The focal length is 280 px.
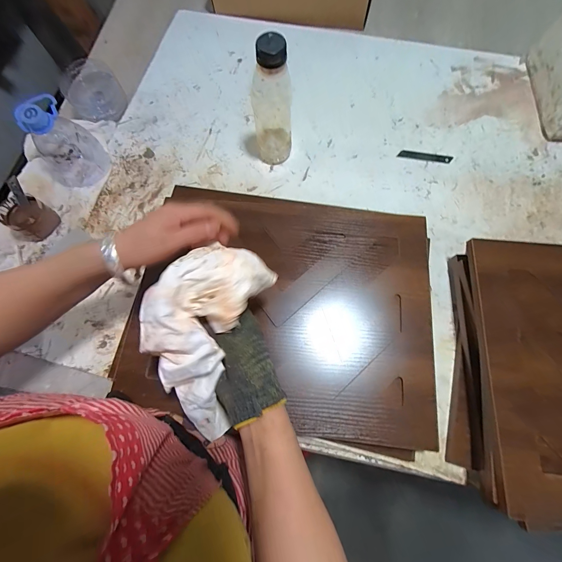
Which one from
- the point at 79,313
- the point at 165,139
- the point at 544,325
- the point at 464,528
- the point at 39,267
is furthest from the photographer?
the point at 464,528

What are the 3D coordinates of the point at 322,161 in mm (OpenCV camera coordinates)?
(80, -231, 533)

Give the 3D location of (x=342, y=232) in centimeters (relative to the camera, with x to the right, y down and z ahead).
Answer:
(9.6, -7.7, 43.6)

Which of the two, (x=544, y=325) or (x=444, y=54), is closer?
(x=544, y=325)

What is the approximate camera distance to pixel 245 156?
544 millimetres

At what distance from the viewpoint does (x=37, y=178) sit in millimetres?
553

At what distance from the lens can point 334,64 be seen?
587 millimetres

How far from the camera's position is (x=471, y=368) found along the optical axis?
0.372 metres

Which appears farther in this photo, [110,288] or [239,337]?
[110,288]

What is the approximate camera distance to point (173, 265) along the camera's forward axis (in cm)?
27.2

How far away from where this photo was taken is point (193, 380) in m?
0.302

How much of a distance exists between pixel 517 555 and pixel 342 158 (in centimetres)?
168.7

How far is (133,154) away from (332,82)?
43.7 cm

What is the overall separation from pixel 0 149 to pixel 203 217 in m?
1.455

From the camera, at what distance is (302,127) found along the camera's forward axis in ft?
1.814

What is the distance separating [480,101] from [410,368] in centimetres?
57.6

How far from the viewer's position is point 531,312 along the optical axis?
0.362 meters

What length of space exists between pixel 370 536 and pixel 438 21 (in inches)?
62.78

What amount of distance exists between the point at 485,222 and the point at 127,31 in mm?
972

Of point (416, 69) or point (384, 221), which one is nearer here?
point (384, 221)

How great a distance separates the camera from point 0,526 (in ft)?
0.461

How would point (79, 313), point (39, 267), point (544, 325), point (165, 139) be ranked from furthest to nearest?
point (165, 139), point (79, 313), point (544, 325), point (39, 267)

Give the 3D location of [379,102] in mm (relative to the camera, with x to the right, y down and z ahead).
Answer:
(204, -370, 571)
